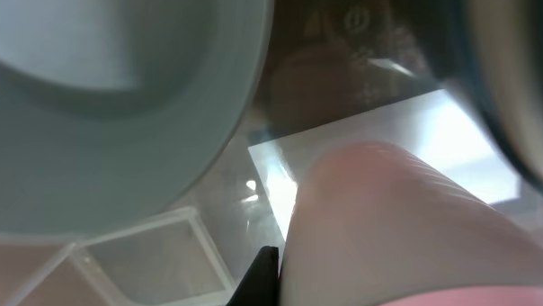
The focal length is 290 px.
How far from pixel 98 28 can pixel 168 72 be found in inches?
1.03

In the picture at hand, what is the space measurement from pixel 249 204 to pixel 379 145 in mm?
73

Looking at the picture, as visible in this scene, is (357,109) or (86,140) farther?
(357,109)

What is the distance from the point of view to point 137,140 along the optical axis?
0.098 meters

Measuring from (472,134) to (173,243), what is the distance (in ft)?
0.546

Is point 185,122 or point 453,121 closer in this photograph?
point 185,122

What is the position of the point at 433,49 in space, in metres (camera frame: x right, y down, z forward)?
(0.068, -0.043, 0.120)

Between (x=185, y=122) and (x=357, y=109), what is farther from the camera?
(x=357, y=109)

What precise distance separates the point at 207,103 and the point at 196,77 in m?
0.015

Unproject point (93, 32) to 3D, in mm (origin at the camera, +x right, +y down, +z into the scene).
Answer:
(-59, -40, 98)

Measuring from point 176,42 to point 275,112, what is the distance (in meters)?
0.052

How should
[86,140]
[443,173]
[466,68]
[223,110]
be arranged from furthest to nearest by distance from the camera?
[443,173]
[466,68]
[86,140]
[223,110]

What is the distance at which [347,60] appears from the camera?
0.404 feet

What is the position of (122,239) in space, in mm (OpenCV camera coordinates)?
(-85, 50, 167)

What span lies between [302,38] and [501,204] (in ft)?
0.460

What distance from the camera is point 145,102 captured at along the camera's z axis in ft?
0.342

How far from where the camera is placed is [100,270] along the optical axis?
178 millimetres

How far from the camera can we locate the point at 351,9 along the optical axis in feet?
0.376

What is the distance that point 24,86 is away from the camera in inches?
3.98

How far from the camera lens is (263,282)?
6.8 cm

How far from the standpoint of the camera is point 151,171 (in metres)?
0.084

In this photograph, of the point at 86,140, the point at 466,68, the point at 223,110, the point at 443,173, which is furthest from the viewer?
the point at 443,173

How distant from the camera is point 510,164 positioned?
14.3cm
